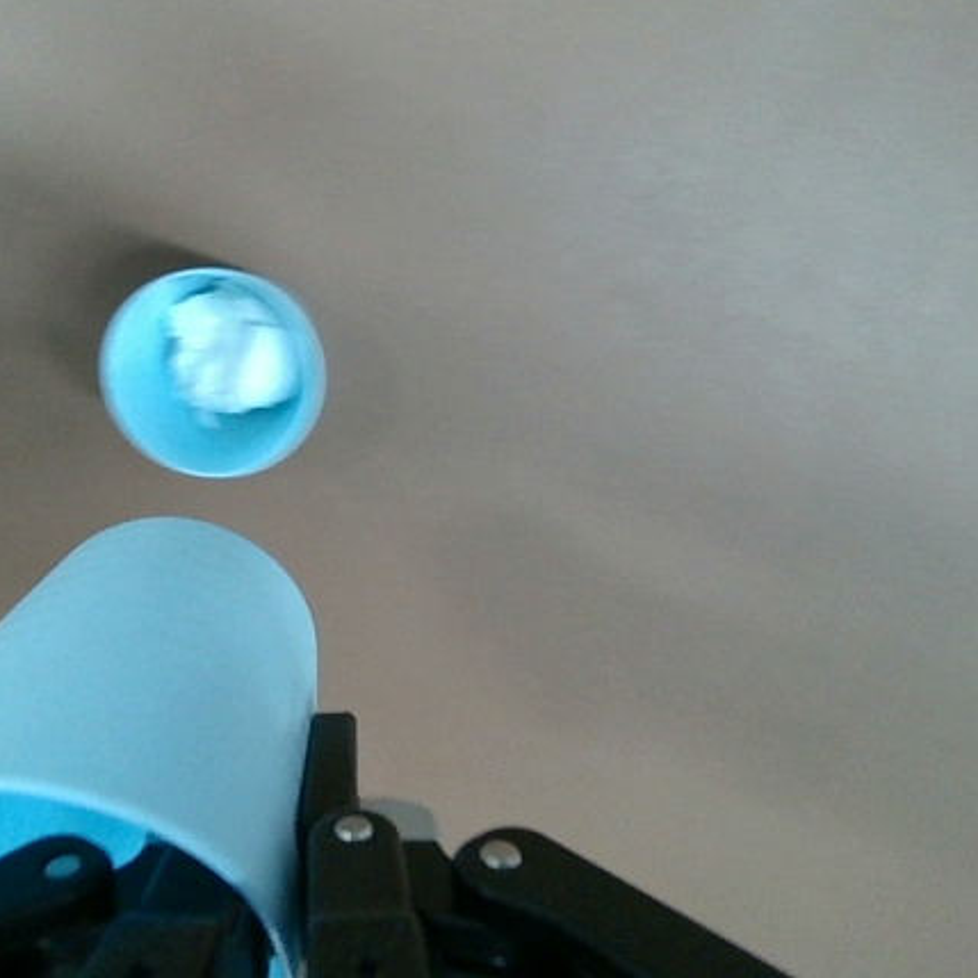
The width of the sky-blue cup seen at x=240, y=443 is 93 mm.
The estimated depth of the sky-blue cup seen at x=240, y=443 from the camera is 379 mm.
